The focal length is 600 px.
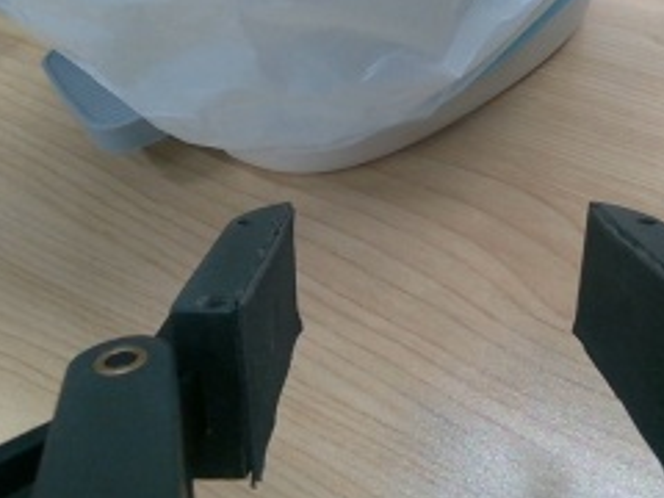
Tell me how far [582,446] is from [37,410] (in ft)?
0.450

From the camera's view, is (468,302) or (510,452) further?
(468,302)

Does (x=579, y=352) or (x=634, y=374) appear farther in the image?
(x=579, y=352)

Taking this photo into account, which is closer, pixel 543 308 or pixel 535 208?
pixel 543 308

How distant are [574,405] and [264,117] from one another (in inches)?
4.14

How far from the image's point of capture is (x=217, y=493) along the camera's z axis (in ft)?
0.472

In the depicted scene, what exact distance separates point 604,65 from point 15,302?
0.705ft

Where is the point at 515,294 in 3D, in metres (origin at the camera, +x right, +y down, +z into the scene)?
(0.050, 0.012, 0.161)

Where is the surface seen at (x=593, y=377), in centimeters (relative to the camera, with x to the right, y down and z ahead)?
(6.4, 3.1, 14.3)

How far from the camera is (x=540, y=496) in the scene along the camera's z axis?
0.130m

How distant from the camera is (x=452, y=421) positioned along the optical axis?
0.144 metres

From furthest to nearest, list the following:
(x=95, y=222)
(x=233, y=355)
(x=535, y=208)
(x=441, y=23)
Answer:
(x=95, y=222) > (x=535, y=208) > (x=441, y=23) > (x=233, y=355)

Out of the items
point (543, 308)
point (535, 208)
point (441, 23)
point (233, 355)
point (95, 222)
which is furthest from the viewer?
point (95, 222)

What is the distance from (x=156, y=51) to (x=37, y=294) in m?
0.095

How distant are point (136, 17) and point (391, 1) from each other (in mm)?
51

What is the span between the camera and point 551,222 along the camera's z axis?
0.569 ft

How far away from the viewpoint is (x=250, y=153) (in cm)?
19.3

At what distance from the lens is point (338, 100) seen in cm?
14.6

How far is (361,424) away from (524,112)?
0.401ft

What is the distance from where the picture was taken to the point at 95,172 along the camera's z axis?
0.734 ft

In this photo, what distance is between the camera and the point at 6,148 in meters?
0.242

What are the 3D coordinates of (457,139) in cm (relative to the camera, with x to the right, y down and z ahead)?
(4.3, -3.7, 20.1)

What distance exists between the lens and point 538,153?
0.191m
